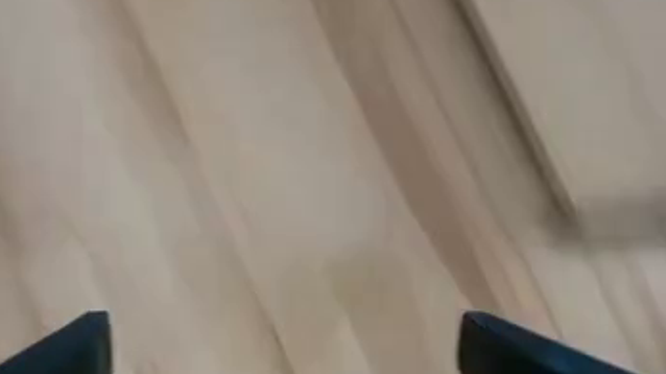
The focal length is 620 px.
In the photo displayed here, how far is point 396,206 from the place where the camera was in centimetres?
41.5

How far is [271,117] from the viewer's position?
1.343 feet

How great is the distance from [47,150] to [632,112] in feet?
1.173

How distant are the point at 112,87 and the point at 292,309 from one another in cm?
18.6

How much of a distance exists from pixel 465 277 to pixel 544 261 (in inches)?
2.06

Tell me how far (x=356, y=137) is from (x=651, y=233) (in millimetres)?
202

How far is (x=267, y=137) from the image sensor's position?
407 millimetres

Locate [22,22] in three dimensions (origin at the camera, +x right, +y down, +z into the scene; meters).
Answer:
(-0.205, -0.110, 0.393)

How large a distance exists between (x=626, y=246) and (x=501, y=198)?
0.087m

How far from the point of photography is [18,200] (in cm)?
37.9

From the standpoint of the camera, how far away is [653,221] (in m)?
0.439

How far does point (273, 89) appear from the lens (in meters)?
0.412

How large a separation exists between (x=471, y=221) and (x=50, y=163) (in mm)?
275

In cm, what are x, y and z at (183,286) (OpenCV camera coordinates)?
(-9.6, 6.4, 38.9)

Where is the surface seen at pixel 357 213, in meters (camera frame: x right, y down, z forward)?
(0.014, 0.018, 0.411)

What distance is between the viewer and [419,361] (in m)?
0.406

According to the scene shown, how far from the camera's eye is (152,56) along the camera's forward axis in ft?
1.320

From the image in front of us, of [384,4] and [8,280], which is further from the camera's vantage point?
[384,4]

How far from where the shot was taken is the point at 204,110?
40.3cm
